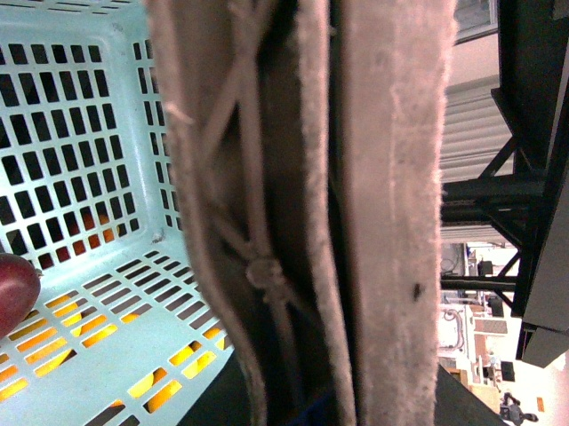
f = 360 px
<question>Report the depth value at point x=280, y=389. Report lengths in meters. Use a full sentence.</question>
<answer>Point x=280, y=389 has a depth from the camera of 0.063m.</answer>
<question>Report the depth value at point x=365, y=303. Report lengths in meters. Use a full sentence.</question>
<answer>Point x=365, y=303 has a depth from the camera of 0.055m.</answer>
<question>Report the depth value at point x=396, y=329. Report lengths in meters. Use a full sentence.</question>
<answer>Point x=396, y=329 has a depth from the camera of 0.057m.</answer>
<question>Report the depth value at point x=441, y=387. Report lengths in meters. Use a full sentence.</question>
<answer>Point x=441, y=387 has a depth from the camera of 0.062m.</answer>
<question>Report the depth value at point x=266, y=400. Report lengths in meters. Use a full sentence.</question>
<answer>Point x=266, y=400 has a depth from the camera of 0.060m.</answer>
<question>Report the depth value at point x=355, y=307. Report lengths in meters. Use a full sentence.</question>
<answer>Point x=355, y=307 has a depth from the camera of 0.056m.</answer>
